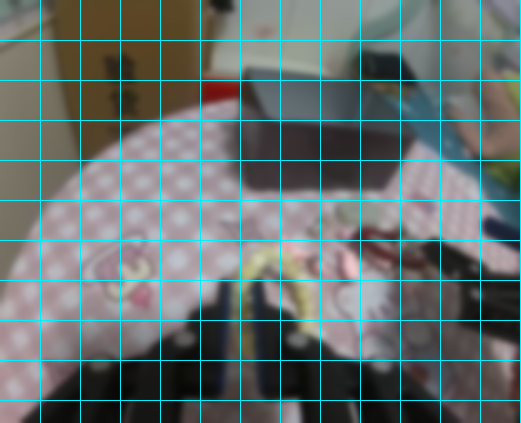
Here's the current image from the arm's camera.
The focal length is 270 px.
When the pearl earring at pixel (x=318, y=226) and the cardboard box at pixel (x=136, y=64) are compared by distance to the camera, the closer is the pearl earring.
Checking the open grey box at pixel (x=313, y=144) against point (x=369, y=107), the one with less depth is the open grey box at pixel (x=313, y=144).
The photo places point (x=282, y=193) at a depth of 22.4 centimeters.
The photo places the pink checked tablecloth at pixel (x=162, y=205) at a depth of 19.4 centimeters.
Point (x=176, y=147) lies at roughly 23.8 centimeters from the camera.
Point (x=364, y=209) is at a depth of 22.0 centimeters.
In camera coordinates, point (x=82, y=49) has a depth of 57.6 centimeters.
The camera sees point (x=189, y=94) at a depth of 77.2 centimeters.
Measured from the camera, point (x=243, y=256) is 18.0 centimeters away.
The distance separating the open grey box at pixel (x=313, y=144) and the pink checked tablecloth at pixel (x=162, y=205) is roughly 11.9 centimeters.
